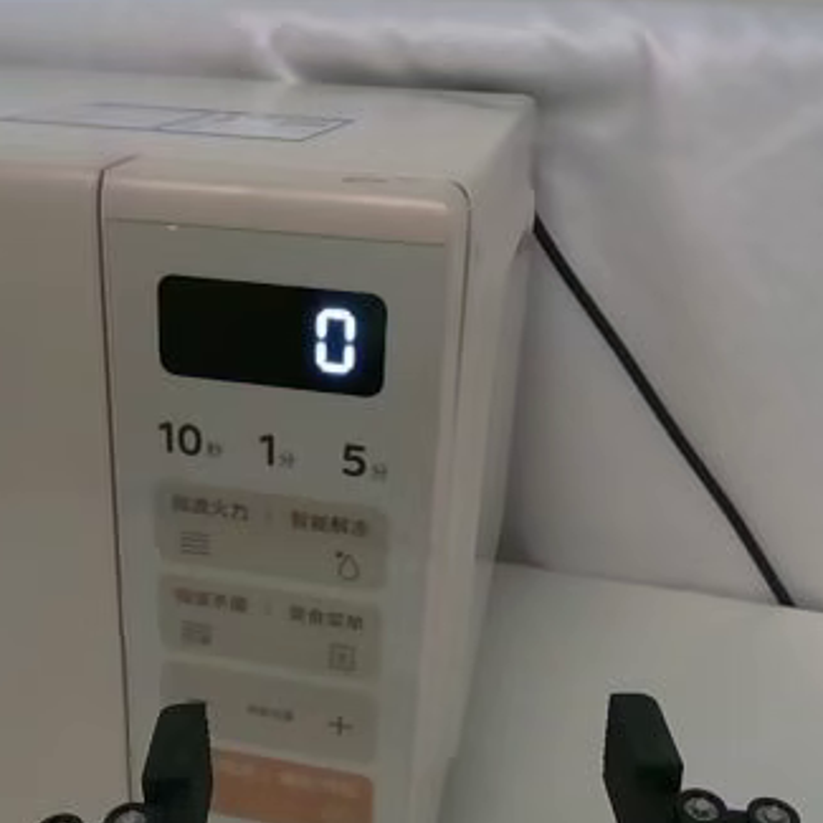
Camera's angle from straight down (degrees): 68 deg
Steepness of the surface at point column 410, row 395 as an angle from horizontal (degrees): 90 deg
